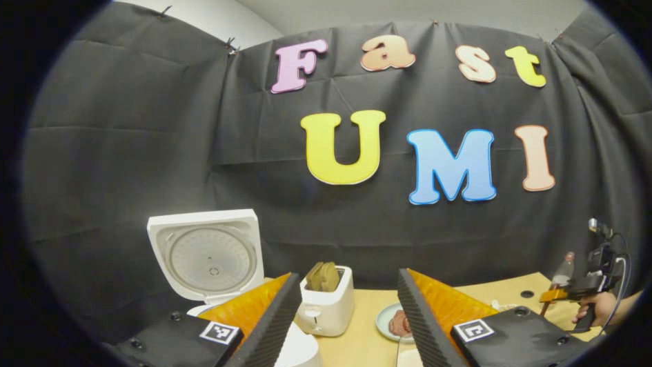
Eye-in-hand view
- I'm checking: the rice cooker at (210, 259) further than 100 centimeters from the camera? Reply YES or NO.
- NO
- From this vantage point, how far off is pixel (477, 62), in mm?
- 667 millimeters
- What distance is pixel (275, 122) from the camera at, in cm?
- 98.2 centimeters
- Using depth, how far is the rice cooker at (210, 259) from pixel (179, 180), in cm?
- 64.8 centimeters
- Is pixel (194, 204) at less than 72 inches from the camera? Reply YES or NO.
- YES
